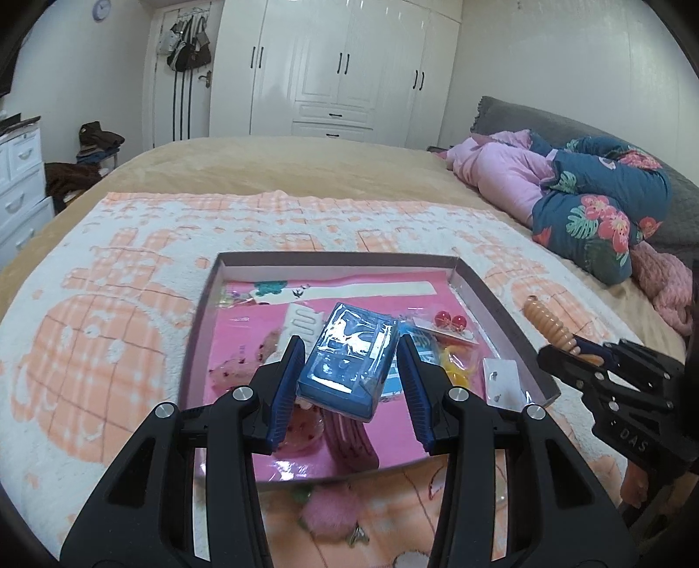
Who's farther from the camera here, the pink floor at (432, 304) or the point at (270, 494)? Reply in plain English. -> That's the pink floor at (432, 304).
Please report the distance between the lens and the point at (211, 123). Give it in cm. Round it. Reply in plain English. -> Roughly 195 cm from the viewpoint.
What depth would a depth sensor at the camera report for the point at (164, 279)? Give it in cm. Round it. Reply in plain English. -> Estimated at 26 cm.
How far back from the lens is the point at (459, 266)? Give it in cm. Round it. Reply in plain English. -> Looks like 34 cm.
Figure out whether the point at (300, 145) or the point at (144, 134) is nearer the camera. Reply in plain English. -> The point at (300, 145) is closer to the camera.
